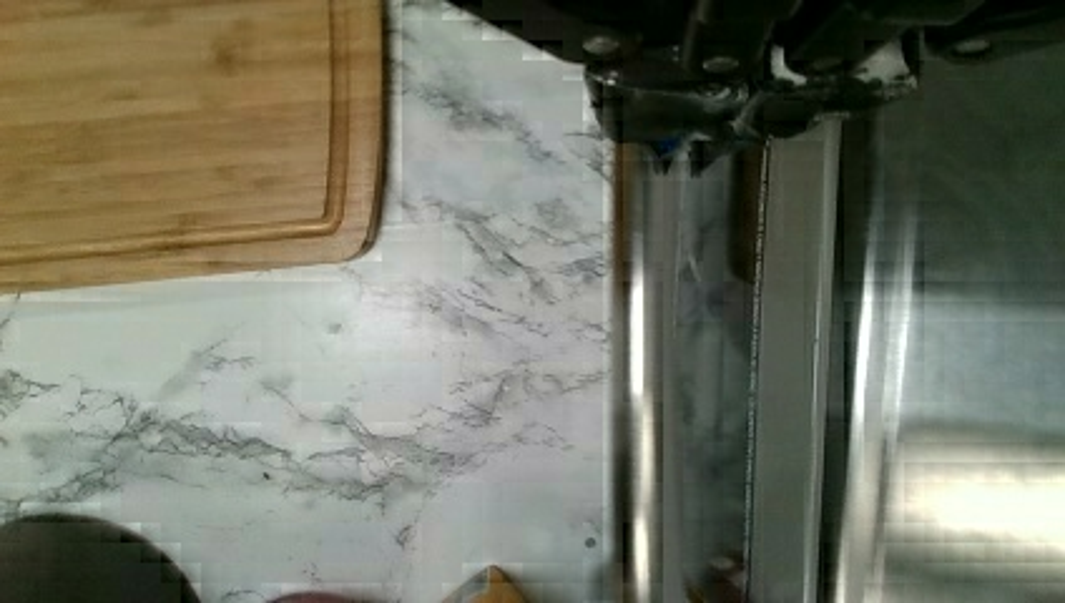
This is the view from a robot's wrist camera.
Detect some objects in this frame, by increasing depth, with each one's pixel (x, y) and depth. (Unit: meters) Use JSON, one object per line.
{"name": "black round object", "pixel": [43, 559], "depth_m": 0.388}
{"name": "wooden cutting board", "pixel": [141, 139], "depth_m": 0.395}

